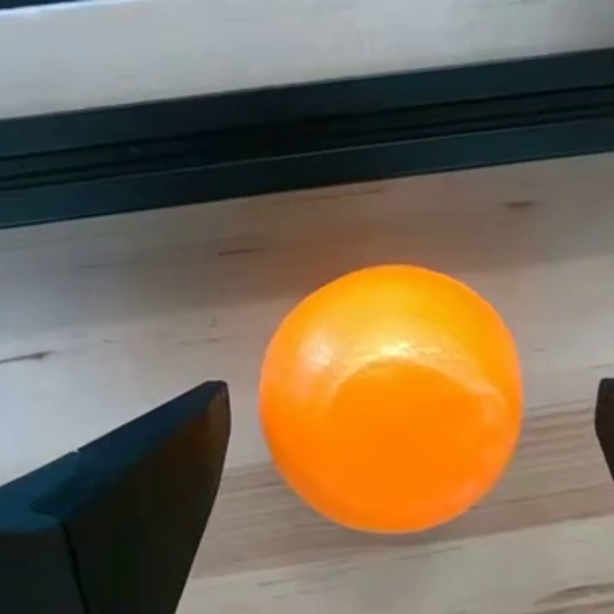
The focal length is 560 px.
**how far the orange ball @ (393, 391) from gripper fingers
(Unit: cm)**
2.0 cm

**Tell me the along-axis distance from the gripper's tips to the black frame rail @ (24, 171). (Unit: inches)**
0.8 in

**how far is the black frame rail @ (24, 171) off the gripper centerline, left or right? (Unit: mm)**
81 mm to the left

